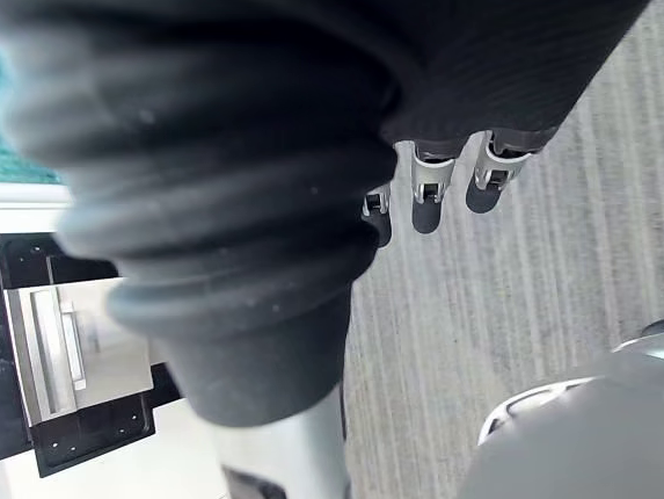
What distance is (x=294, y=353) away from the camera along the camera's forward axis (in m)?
0.070

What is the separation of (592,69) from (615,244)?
0.537 metres

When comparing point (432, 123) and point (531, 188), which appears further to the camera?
point (531, 188)

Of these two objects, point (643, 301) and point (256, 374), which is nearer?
point (256, 374)

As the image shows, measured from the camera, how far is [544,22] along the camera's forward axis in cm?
6.7

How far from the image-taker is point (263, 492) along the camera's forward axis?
0.261 feet

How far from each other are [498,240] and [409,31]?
61.7 cm

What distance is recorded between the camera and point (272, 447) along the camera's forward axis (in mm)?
76

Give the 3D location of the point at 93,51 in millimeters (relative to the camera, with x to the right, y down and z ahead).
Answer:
(-28, -23, 43)

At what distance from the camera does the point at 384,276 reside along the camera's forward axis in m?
0.780

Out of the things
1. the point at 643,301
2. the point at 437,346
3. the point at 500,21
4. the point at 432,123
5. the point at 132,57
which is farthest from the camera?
the point at 437,346

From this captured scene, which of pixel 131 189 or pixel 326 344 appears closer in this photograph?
pixel 131 189

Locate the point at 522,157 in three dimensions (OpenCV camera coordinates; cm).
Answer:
(8.9, -4.3, 16.6)

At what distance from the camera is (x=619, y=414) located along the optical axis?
0.575ft

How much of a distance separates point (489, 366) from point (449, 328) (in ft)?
0.321

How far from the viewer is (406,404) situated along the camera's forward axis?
76.4 cm

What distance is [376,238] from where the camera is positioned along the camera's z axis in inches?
2.74

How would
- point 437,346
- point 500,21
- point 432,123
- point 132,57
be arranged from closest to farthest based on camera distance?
1. point 132,57
2. point 500,21
3. point 432,123
4. point 437,346

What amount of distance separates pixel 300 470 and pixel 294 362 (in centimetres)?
2.9

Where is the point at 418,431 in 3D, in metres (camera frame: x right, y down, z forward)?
(0.193, 0.402, 0.746)

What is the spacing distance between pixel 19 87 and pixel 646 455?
226 mm

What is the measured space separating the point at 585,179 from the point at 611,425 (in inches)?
17.93

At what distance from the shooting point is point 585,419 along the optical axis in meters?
0.185
